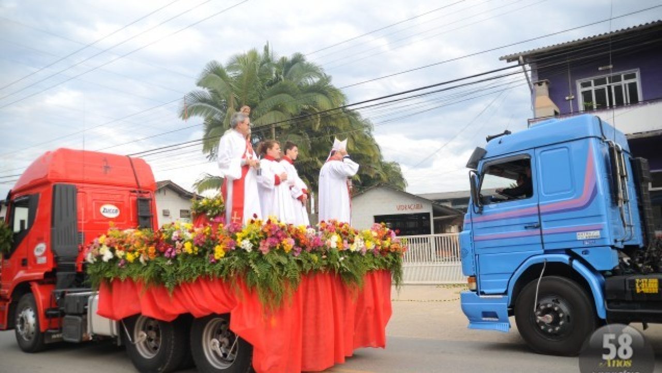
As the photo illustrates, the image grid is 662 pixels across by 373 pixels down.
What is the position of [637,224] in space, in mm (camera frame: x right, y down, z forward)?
(4234, 524, 7844)

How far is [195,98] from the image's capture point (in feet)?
79.5

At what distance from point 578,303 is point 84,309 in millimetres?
6358

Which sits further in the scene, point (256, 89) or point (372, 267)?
point (256, 89)

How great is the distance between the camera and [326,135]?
26.4 metres

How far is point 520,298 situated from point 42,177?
7.14 metres

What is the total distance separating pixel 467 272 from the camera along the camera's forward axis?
7.98m

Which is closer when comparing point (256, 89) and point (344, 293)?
point (344, 293)

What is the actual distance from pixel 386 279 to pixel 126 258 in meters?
3.13

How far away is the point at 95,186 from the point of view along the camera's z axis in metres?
9.02

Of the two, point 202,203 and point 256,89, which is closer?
point 202,203

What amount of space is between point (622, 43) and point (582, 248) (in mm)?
14940

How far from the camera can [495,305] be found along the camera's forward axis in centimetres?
759

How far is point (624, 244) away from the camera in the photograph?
24.0ft

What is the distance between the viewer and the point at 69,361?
7832 mm

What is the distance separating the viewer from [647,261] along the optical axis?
23.6 feet

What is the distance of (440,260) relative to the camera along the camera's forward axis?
55.6ft

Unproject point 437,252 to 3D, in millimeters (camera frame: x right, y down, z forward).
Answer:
(3180, 1958, 17016)

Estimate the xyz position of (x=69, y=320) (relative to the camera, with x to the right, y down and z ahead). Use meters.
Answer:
(-3.59, 1.84, 7.80)

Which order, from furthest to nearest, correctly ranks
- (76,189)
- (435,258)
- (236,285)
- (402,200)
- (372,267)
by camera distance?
(402,200) > (435,258) > (76,189) > (372,267) > (236,285)

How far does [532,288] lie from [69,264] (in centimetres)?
651

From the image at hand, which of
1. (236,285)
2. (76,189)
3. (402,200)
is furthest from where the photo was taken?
(402,200)

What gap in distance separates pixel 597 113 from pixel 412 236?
24.0 feet
